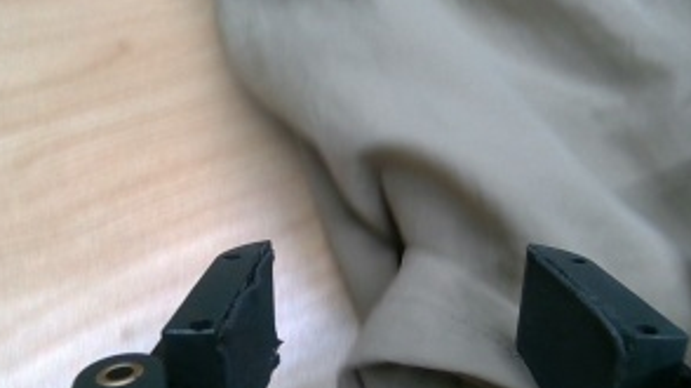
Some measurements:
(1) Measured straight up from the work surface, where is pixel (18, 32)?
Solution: It's 0.0 cm up.
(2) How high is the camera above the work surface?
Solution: It's 12.6 cm up.
